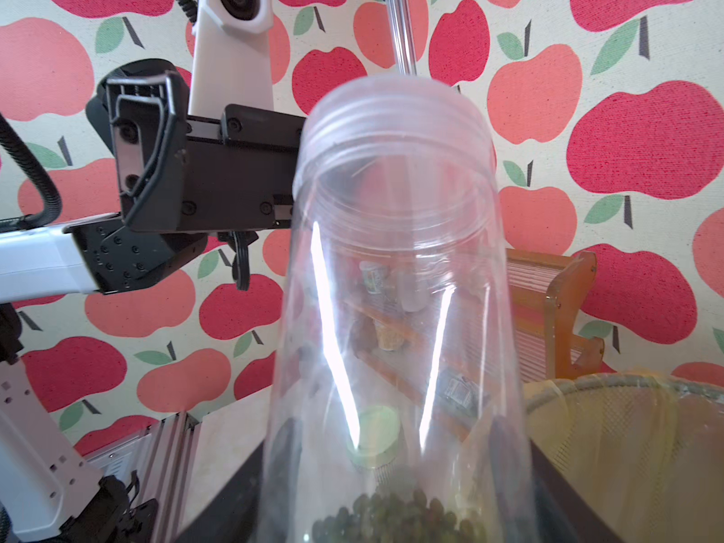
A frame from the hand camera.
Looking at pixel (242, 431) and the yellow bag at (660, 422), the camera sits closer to the yellow bag at (660, 422).
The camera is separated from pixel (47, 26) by 54.5 cm.
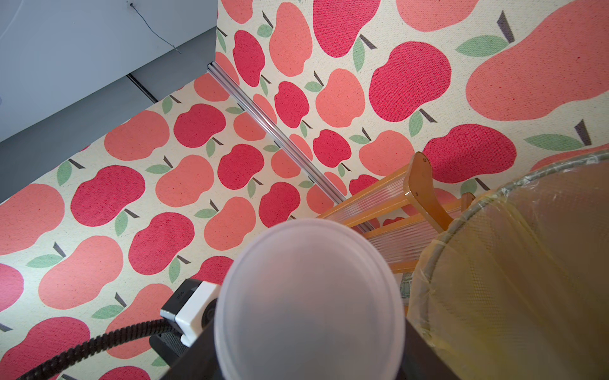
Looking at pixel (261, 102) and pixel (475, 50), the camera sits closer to pixel (475, 50).
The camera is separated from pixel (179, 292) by 15.4 cm.
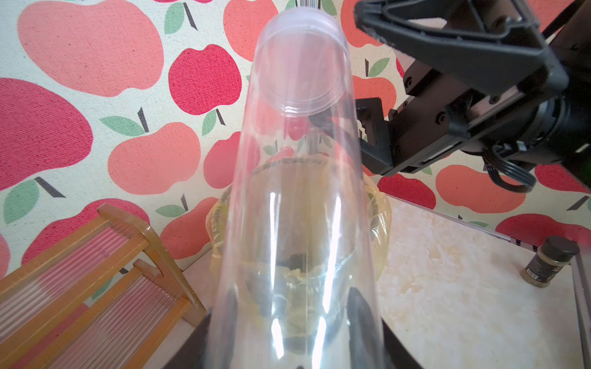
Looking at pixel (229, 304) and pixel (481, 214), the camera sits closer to pixel (229, 304).
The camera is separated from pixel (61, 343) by 28.5 cm.
